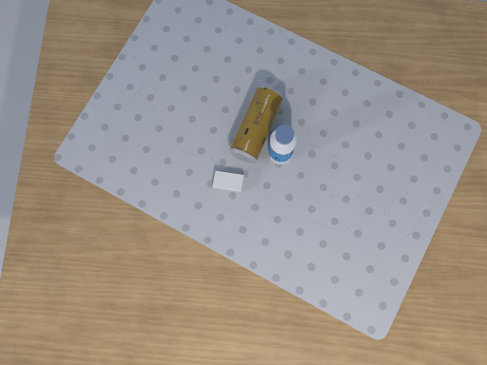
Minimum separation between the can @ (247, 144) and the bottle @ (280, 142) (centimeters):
1.0
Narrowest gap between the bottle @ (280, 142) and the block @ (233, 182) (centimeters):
6.0
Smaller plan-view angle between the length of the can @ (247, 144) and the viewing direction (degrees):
28
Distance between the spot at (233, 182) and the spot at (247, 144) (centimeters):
7.5
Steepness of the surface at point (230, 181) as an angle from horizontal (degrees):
0
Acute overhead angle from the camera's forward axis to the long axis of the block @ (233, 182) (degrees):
76
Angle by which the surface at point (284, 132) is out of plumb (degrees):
90
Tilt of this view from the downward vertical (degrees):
12
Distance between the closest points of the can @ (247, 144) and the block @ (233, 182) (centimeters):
2.6
